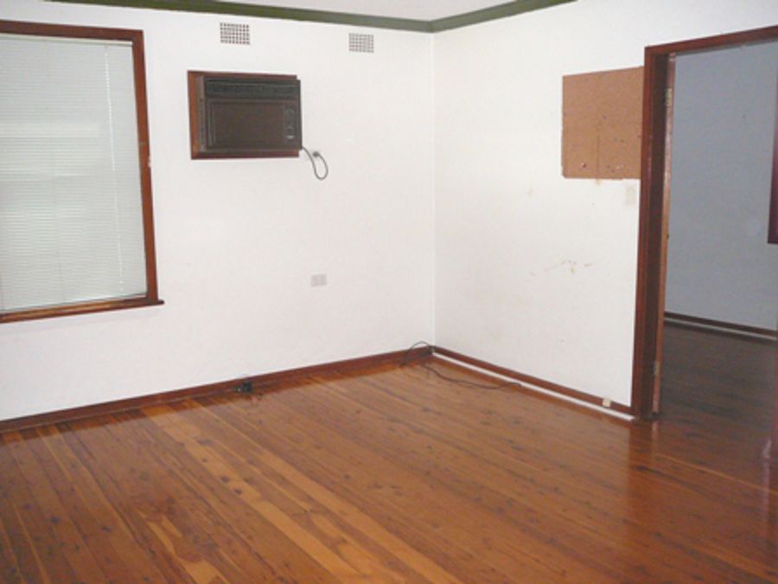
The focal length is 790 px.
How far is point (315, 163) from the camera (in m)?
5.340
